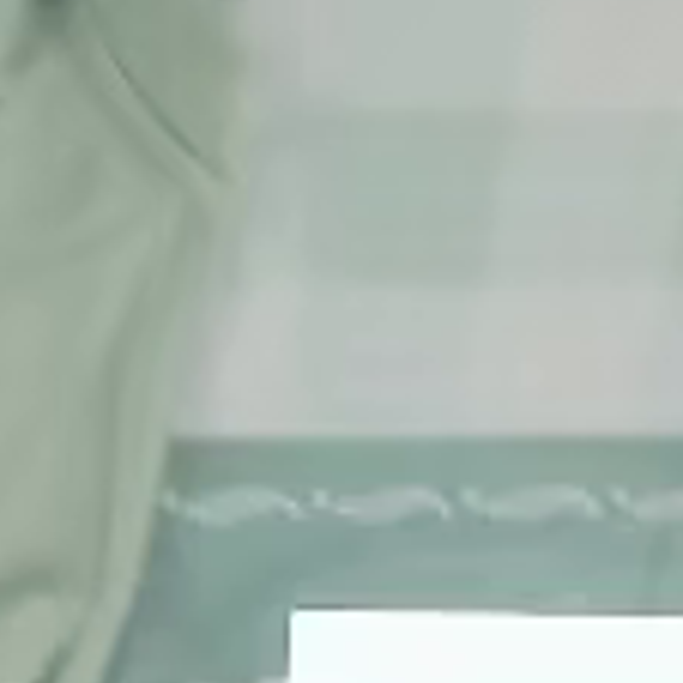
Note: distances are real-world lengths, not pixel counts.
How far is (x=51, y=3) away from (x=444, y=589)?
0.179 m

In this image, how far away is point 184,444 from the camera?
0.336 metres

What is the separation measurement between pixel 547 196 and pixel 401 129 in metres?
0.038

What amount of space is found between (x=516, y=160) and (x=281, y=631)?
13.6 centimetres

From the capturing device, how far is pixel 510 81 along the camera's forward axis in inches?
12.34

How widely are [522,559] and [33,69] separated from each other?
0.578 feet

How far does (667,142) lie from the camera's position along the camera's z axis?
1.068 ft

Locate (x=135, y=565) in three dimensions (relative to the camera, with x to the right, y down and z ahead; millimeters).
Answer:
(-52, 57, 348)

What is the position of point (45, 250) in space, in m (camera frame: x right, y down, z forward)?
(-0.066, -0.021, 0.309)

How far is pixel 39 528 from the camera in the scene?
13.35 inches

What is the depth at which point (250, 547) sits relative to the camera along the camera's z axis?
352mm

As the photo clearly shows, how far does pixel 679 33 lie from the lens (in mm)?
316

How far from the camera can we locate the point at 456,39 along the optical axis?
12.12 inches

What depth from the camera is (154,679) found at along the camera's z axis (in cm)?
36.7

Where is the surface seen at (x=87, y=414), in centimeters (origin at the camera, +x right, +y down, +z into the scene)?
(-6.1, 1.7, 32.8)

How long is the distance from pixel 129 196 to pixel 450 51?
7.5 centimetres

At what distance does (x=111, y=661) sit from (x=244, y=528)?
2.17 inches

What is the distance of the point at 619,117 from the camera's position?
12.65 inches
